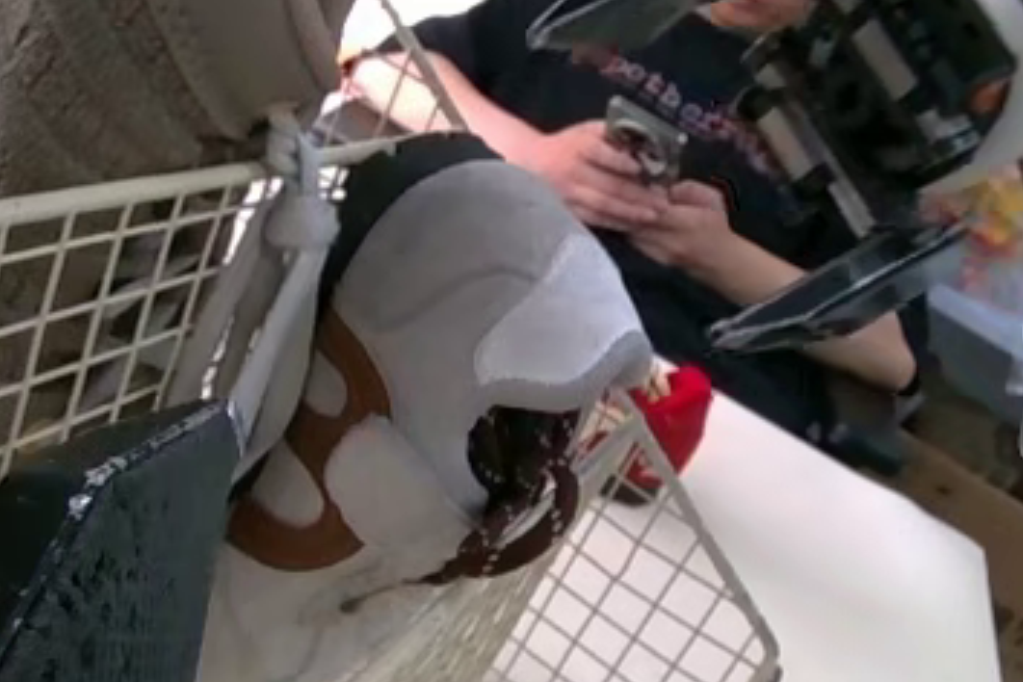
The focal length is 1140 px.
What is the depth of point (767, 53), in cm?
29.1
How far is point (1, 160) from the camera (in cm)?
18.0
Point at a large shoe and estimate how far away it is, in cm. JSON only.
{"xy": [478, 319], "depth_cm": 21.1}
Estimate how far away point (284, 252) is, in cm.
20.6
